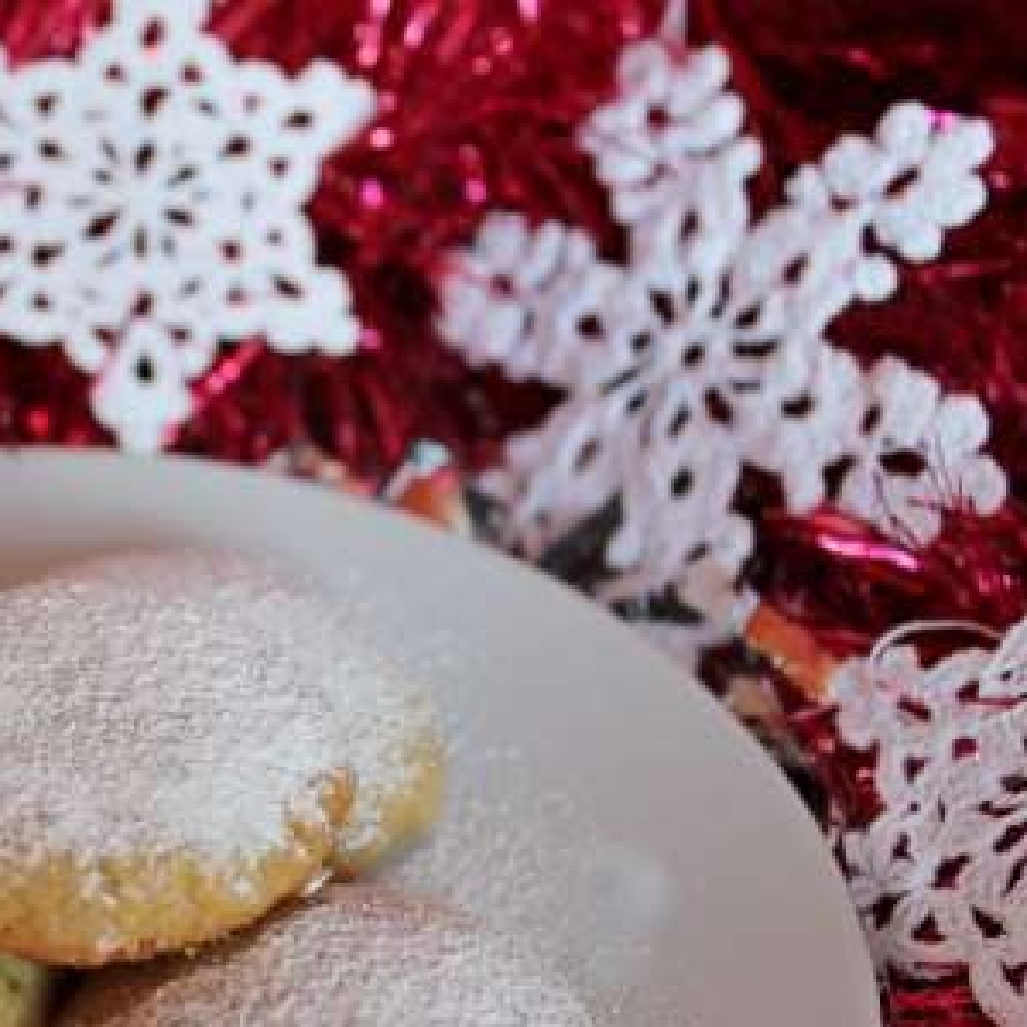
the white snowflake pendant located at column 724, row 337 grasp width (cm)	8
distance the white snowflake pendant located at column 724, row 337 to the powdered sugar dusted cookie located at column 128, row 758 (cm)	13
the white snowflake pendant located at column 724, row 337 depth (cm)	44
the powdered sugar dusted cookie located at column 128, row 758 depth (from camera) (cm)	36
